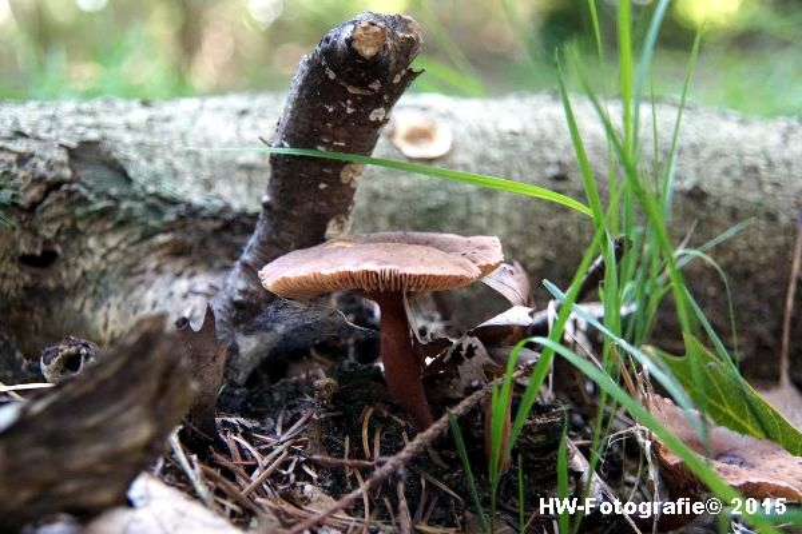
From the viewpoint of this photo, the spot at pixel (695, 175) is 35 centimetres away.
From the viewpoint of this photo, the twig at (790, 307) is 33 centimetres away.
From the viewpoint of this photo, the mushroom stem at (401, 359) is 23 centimetres away.
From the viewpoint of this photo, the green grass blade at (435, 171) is 20 centimetres away.
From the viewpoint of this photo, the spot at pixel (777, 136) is 36 centimetres away.
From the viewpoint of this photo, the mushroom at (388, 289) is 22 centimetres away.
